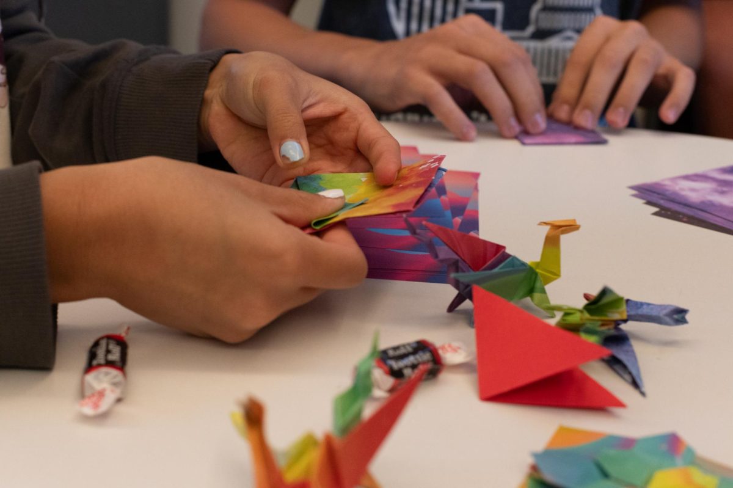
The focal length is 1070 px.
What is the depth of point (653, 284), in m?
0.675
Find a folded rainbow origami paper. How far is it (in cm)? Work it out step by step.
Position in the image: (496, 263)
Edges: (413, 234), (559, 269)
Size in pixels = √((559 - 413)² + (269 - 234)²) = 150 px
Actual size ≈ 8.7 cm
Depth = focal length × actual size / size in pixels = 1070 × 8.7 / 150 = 62.1 cm
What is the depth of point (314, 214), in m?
0.627
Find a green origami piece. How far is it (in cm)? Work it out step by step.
Position in the image: (355, 393)
Edges: (338, 436), (378, 333)
Size in pixels = √((378 - 338)² + (436 - 333)²) = 110 px
Actual size ≈ 4.5 cm
Depth = focal length × actual size / size in pixels = 1070 × 4.5 / 110 = 43.8 cm
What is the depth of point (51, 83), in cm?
88.0
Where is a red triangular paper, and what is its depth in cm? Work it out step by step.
Position in the image: (532, 359)
Edges: (474, 322), (622, 406)
Size in pixels = √((622 - 474)² + (406 - 322)²) = 170 px
Actual size ≈ 8.6 cm
Depth = focal length × actual size / size in pixels = 1070 × 8.6 / 170 = 54.1 cm
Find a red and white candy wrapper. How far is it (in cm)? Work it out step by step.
Position in the image: (411, 360)
Edges: (371, 376), (465, 347)
Size in pixels = √((465 - 371)² + (376 - 347)²) = 98 px
Actual size ≈ 5.0 cm
Depth = focal length × actual size / size in pixels = 1070 × 5.0 / 98 = 54.6 cm
